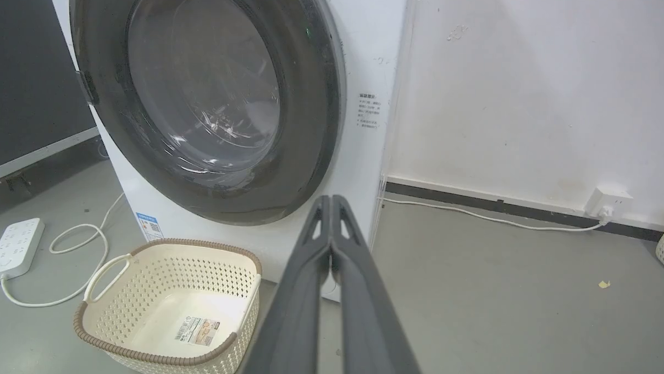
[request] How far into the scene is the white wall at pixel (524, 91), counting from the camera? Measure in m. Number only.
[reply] 0.754
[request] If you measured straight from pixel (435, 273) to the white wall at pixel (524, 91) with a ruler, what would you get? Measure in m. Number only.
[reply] 0.567
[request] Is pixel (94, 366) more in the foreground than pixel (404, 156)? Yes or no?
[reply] Yes.
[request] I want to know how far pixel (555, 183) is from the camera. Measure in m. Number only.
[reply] 0.857
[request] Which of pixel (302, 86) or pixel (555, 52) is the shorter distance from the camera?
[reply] pixel (302, 86)
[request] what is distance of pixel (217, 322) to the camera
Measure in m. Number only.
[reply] 0.578
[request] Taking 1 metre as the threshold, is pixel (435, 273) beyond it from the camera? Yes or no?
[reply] No.
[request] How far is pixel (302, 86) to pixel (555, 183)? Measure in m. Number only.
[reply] 0.924
